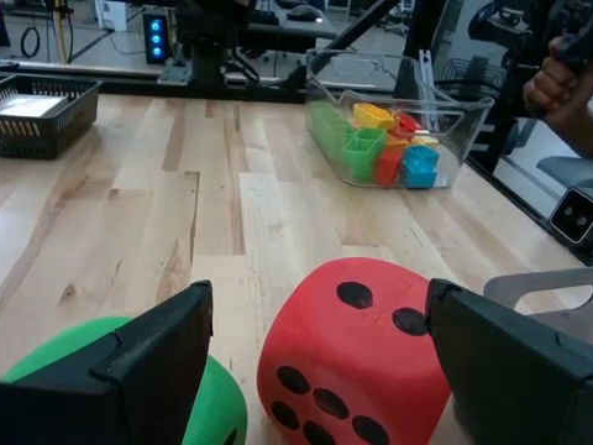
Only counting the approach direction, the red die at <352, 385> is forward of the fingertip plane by 29 mm.
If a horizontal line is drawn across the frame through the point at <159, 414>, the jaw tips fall above it.
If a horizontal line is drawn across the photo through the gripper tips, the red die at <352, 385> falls below it.
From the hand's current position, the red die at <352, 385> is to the right.
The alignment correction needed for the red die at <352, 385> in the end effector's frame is 16 mm right and 56 mm down.
